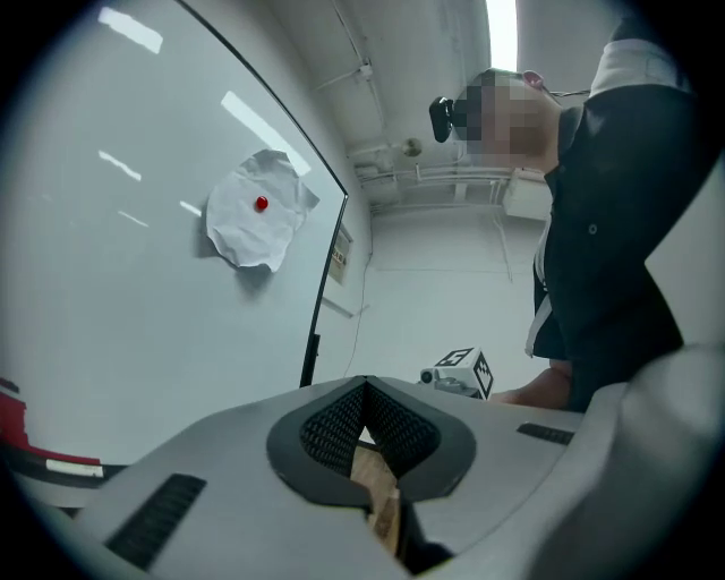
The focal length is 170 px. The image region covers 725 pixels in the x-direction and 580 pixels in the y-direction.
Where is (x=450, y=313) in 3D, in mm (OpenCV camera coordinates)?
(944, 237, 1721)

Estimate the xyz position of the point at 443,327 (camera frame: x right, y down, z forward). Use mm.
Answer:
(852, 388, 1689)

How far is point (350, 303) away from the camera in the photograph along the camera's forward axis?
6.218 ft

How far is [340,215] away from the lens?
0.641 meters

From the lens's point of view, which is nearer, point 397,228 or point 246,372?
point 246,372

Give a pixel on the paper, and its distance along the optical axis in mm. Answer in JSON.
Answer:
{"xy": [255, 213], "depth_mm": 325}

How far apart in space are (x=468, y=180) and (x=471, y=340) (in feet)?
6.327

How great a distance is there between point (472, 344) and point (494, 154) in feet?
7.065

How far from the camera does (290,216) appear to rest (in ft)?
1.362

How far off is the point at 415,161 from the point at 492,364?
2.333 m

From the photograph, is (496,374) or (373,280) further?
(373,280)

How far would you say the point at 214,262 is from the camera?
0.846 ft

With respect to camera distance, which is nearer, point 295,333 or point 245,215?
point 245,215

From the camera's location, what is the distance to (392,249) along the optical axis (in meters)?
2.222

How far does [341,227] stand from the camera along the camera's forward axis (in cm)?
168.6

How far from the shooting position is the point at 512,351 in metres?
1.373

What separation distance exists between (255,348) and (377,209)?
8.169 feet

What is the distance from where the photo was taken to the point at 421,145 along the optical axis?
1266mm
